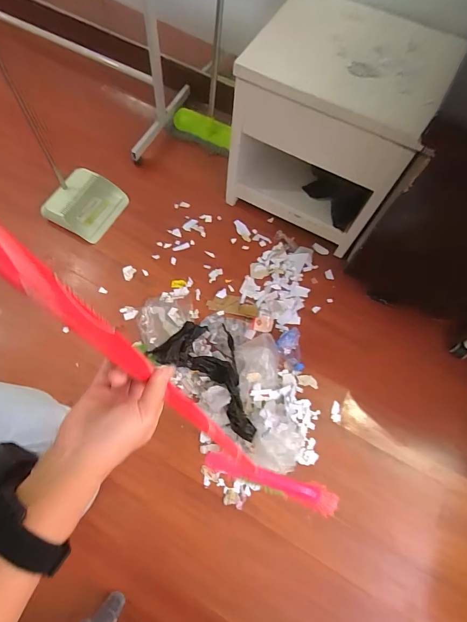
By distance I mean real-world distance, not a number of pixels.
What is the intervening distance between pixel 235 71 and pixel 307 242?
0.638 m

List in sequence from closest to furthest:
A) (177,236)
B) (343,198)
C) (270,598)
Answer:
1. (270,598)
2. (343,198)
3. (177,236)

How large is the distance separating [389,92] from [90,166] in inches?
42.39

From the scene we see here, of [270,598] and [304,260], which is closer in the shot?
[270,598]

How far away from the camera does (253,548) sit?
0.948m

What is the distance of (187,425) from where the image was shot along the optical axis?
3.541 ft

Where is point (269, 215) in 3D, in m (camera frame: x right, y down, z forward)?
(0.144, -0.391, 1.415)

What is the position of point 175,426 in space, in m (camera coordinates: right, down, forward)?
(-0.193, 0.382, 1.079)

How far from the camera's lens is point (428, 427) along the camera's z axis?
1168 mm

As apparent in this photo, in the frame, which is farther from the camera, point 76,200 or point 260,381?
point 76,200

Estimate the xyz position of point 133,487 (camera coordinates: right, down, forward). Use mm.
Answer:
(-316, 554, 1005)

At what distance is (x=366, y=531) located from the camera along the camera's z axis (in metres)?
1.003

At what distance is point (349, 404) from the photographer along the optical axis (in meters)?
1.163

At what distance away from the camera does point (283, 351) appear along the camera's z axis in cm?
120.0

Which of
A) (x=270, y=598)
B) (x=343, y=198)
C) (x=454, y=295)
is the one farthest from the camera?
(x=343, y=198)

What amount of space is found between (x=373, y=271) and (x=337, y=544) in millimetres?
898

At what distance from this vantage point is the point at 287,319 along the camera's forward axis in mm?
1261

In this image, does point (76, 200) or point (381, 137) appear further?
point (76, 200)

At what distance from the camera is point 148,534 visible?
0.947 m

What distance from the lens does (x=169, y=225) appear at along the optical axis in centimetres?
139.2

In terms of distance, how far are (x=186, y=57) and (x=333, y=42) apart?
0.796m

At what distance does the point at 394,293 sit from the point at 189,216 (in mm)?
846

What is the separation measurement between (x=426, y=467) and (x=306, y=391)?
44.1cm
